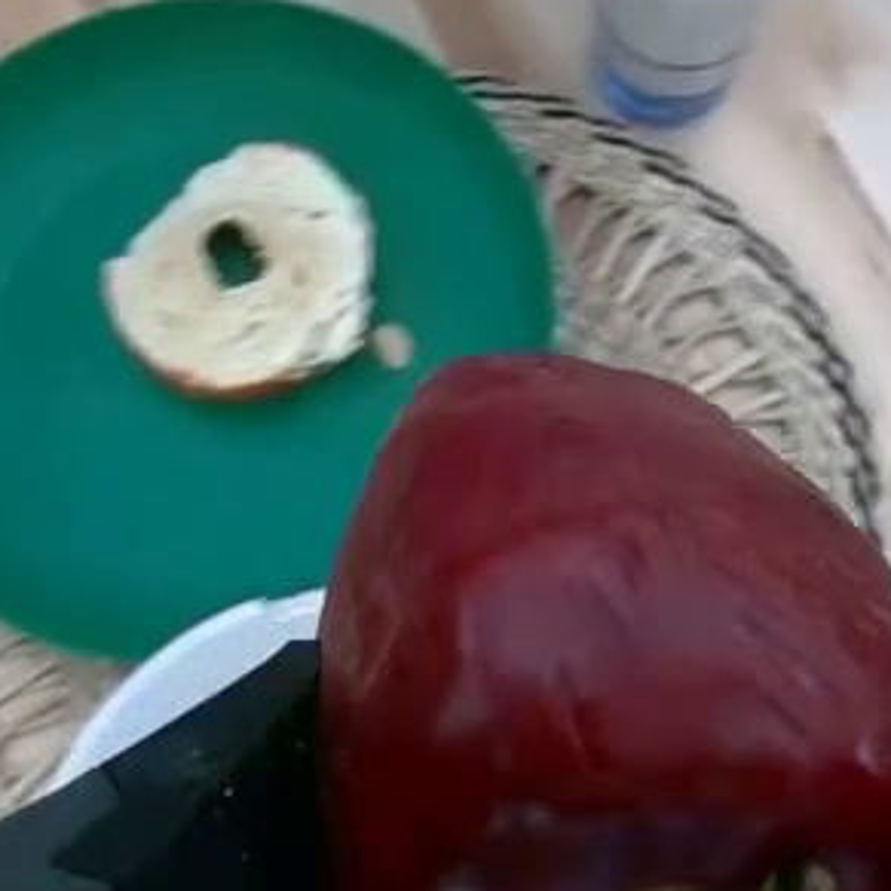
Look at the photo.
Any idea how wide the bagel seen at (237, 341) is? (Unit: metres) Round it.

Approximately 0.10 metres

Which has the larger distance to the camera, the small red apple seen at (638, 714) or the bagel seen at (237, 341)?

The bagel

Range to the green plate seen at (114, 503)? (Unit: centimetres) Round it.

Approximately 36 centimetres

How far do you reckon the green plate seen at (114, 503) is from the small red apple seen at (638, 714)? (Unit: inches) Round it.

Approximately 13 inches

